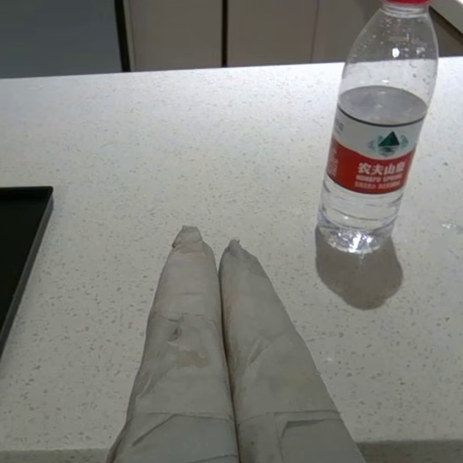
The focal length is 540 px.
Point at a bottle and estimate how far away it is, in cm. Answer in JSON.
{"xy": [390, 65], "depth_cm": 33.7}
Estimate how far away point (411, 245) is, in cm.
43.1
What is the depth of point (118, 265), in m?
0.44
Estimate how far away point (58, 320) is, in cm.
39.8
